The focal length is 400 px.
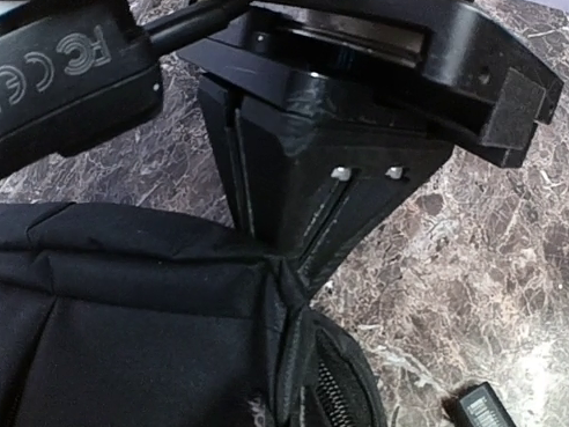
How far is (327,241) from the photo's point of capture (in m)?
0.123

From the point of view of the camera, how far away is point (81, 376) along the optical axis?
11.0cm

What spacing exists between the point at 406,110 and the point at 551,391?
0.181 metres

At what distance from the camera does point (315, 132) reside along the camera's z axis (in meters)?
0.078

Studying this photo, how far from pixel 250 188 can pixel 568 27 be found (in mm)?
402

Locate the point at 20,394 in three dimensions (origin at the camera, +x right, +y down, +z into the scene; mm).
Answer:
(-90, 64, 106)

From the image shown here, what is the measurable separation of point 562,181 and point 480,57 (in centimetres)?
22.9

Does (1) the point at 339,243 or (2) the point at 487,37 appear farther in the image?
(1) the point at 339,243

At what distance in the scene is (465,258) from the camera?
20.9cm

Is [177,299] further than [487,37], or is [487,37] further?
[177,299]

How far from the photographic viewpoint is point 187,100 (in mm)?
305

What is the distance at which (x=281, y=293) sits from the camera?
4.31 inches

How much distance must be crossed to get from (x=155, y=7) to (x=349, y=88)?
16.57 inches

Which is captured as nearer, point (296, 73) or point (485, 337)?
point (296, 73)

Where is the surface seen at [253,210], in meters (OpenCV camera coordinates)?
(-0.008, -0.001, 0.108)

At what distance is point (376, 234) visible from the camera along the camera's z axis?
0.736 feet

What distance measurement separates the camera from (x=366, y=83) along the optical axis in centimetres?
8.0
